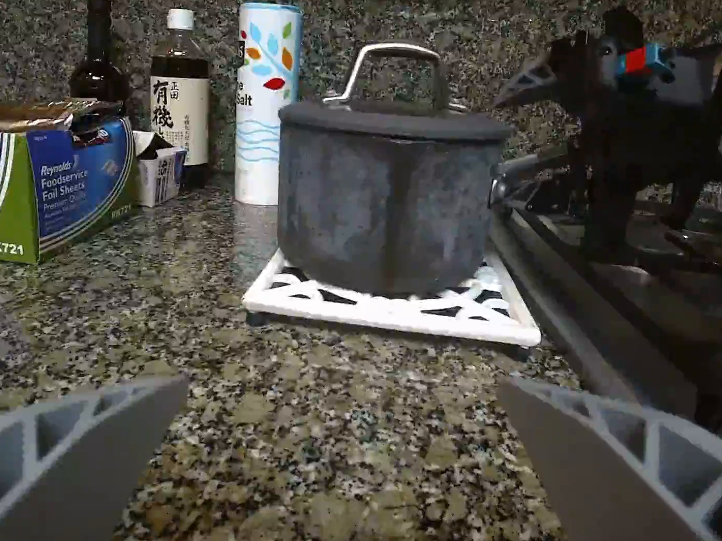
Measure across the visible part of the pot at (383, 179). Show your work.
Actual span ≈ 13.2 cm
Opposite edges: (280, 145), (489, 190)
Apparent span = sqrt((489 - 280)^2 + (190 - 145)^2) = 214 px
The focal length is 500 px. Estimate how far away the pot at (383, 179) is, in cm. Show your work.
Distance = focal length * actual span / apparent span = 500 * 13.2 / 214 = 30.8 cm
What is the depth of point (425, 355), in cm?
28.3
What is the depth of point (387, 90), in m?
0.65
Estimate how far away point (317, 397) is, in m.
0.24
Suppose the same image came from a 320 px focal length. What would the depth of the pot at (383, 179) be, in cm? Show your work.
Distance = focal length * actual span / apparent span = 320 * 13.2 / 214 = 19.7 cm
